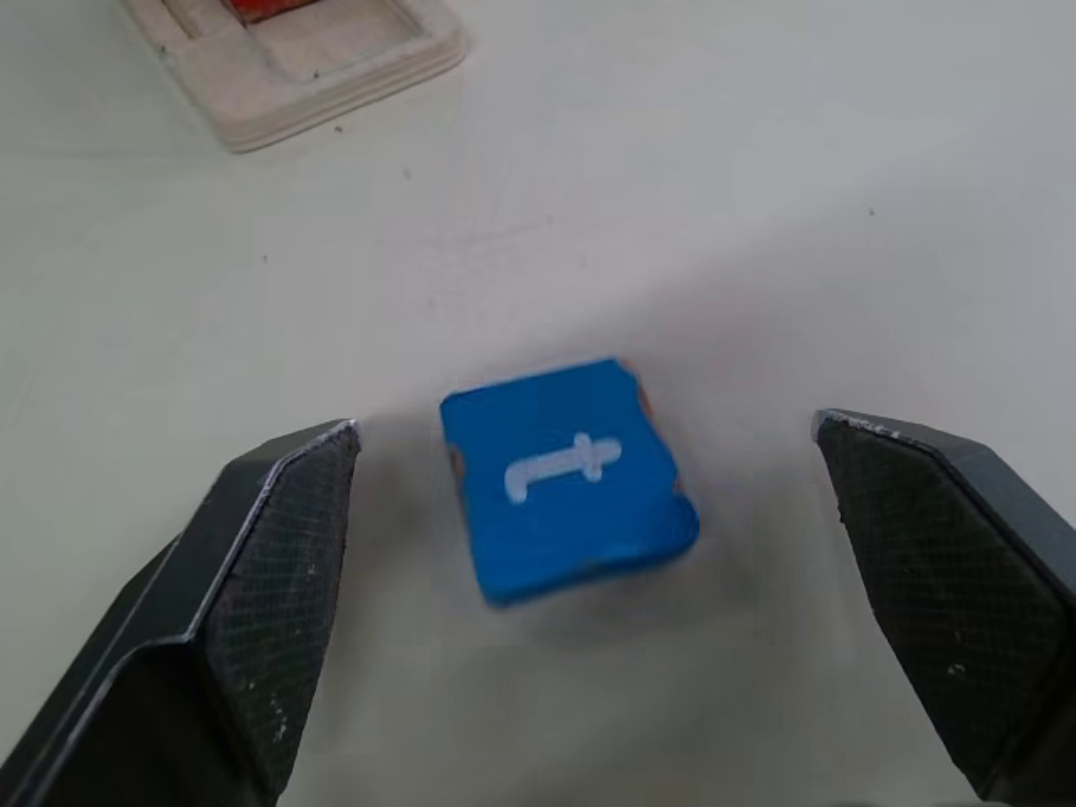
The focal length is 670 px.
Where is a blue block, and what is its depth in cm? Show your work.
Position in the image: (565, 469)
Opposite edges: (462, 503), (670, 453)
Apparent size = sqrt((670 - 462)^2 + (503 - 453)^2) = 214 px
True size: about 3.1 cm
Depth = focal length * true size / apparent size = 670 * 3.1 / 214 = 9.7 cm
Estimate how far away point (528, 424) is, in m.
0.099
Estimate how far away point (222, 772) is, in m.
0.061
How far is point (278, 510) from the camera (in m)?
0.070
